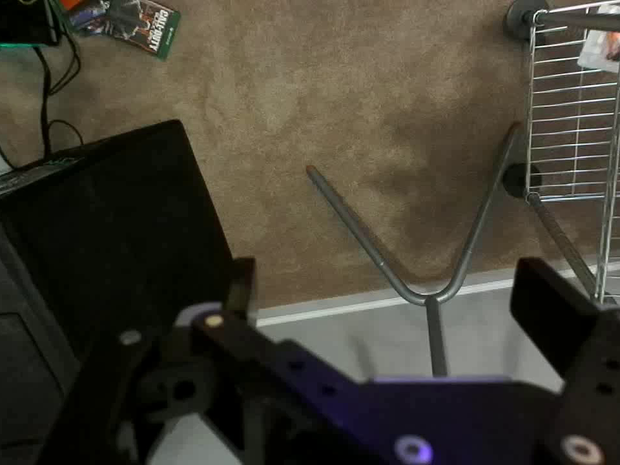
The actual distance between point 388,97 and point 550,172 is close to 47 centimetres.
By my estimate, point 328,420 is 8 centimetres from the camera.
By my estimate, point 370,345 is 125 centimetres from the camera.
Seen from the camera, of point 463,427 and point 388,97 the further one is point 388,97.
